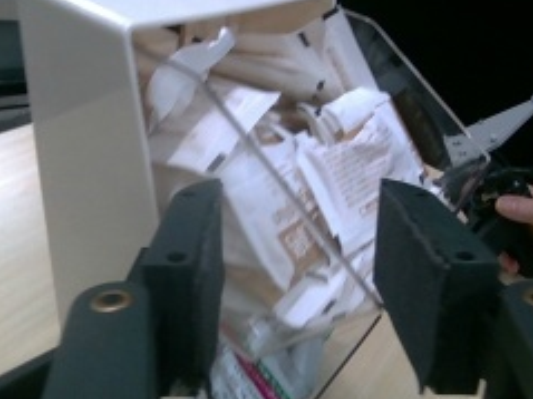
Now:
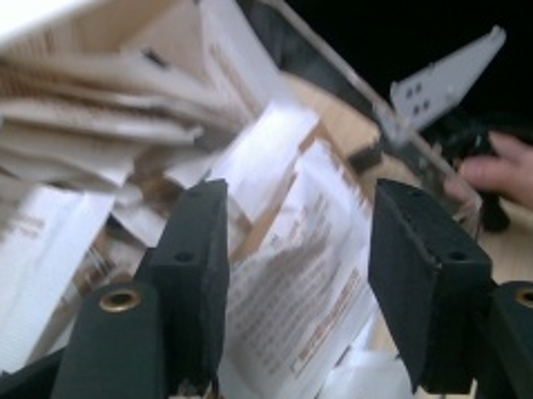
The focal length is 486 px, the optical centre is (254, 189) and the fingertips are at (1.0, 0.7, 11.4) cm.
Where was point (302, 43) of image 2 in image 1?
[390, 53]
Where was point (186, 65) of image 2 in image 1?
[317, 49]
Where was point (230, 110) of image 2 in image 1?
[334, 87]
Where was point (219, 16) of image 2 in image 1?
[336, 30]
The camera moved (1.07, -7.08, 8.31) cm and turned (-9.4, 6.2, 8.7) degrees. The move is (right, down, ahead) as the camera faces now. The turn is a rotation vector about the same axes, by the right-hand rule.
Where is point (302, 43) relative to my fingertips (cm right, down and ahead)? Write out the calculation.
Match in image 1: (390, 53)
Lens distortion: small
Corrected for the turn = (390, 53) rotated by (9.4, -6.2, -8.7) degrees = (313, -50)
Parallax in y = -50 - 43 = -93 px
Pixels from centre = -50 - 189 = -239 px
Depth = (focal length · move down - pixels from centre · move ahead) / parallax = (486 · (-7.08) - (-239) · 8.31) / (-93) = (-3440.88 - (-1986.09)) / (-93) = -1454.79 / (-93) = 15.6 cm
Right of the camera = (x - centre x) · depth / focal length = (302 - 254) · 15.6 / 486 = 1.5 cm
Down from the camera = (y - centre y) · depth / focal length = (43 - 189) · 15.6 / 486 = -4.7 cm
From the fingertips = (right, down, depth) - fingertips = (1.5, -4.7, 15.6) - (1.0, 0.7, 11.4) = (0.5, -5.4, 4.2) cm
If I closed now, would that point be between the fingertips? no
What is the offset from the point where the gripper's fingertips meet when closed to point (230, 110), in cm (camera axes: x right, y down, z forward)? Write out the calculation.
Match in image 1: (334, 87)
Lens distortion: small
Corrected for the turn = (334, 87) rotated by (9.4, -6.2, -8.7) degrees = (260, -6)
Parallax in y = -6 - 110 = -116 px
Pixels from centre = -6 - 189 = -195 px
Depth = (focal length · move down - pixels from centre · move ahead) / parallax = (486 · (-7.08) - (-195) · 8.31) / (-116) = (-3440.88 - (-1620.45)) / (-116) = -1820.43 / (-116) = 15.7 cm
Right of the camera = (x - centre x) · depth / focal length = (230 - 254) · 15.7 / 486 = -0.8 cm
Down from the camera = (y - centre y) · depth / focal length = (110 - 189) · 15.7 / 486 = -2.6 cm
From the fingertips = (right, down, depth) - fingertips = (-0.8, -2.6, 15.7) - (1.0, 0.7, 11.4) = (-1.8, -3.3, 4.3) cm
If I closed now, would that point be between the fingertips? no
